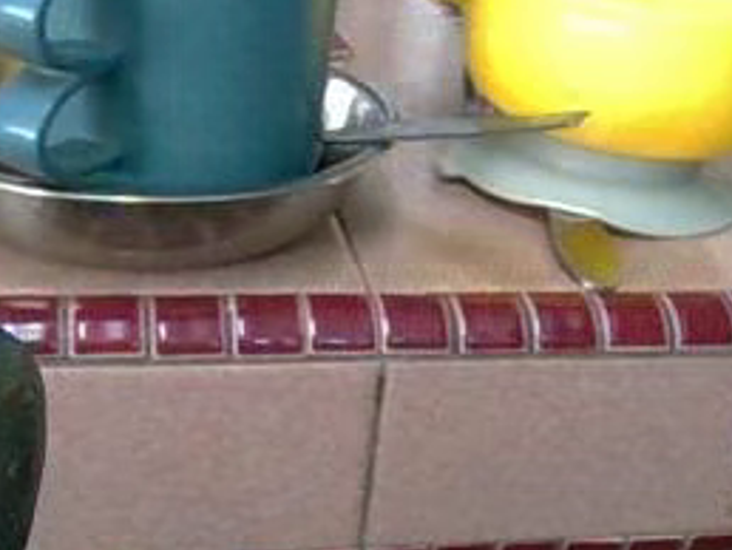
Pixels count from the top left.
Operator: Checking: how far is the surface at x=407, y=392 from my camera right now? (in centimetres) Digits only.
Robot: 29.6
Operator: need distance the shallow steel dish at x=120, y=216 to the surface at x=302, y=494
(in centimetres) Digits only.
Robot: 9.1
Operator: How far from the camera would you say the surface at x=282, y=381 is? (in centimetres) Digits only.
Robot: 28.6
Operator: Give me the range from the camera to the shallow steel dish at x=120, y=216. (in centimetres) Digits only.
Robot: 27.2
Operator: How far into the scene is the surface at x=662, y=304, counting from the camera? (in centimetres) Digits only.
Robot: 31.2
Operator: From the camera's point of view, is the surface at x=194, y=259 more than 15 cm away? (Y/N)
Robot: Y
